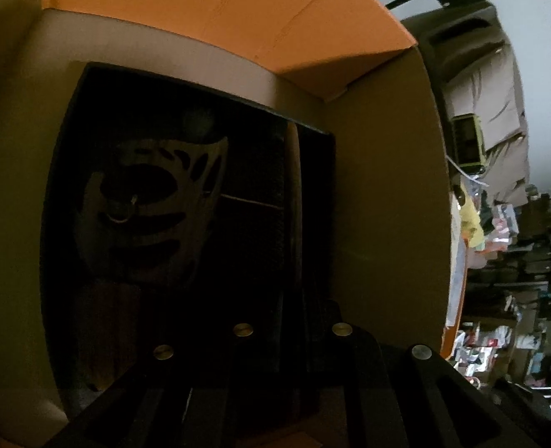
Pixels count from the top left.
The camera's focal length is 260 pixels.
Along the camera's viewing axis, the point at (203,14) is 4.2 in out.
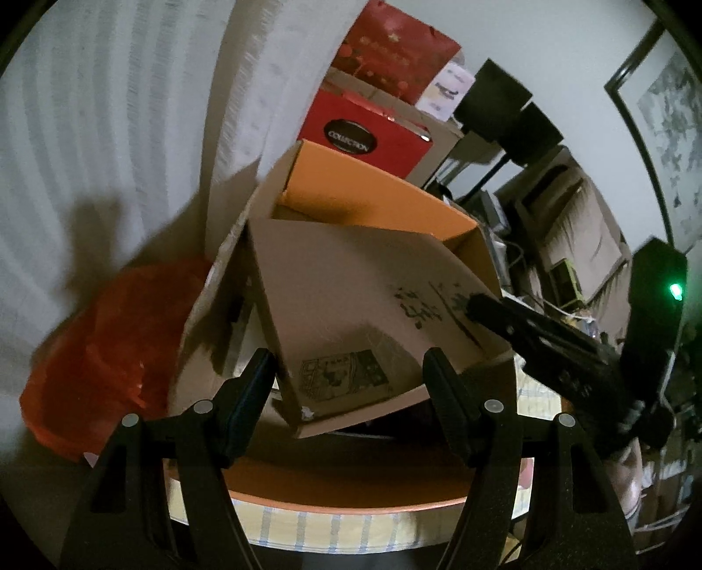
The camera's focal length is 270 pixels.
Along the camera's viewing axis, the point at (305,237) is 7.1 in out.
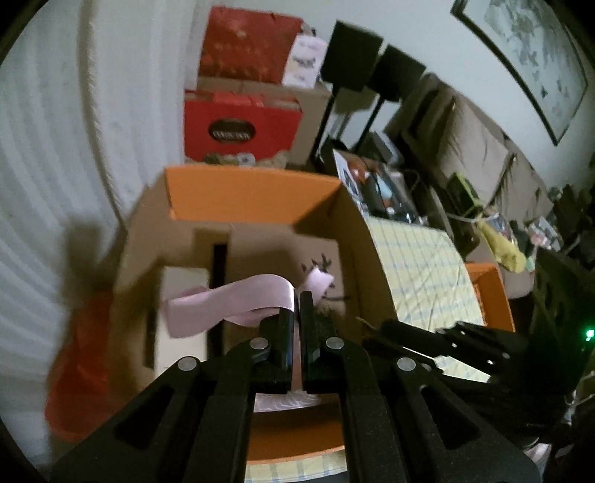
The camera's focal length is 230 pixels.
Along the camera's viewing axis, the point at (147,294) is 8.0 in out.
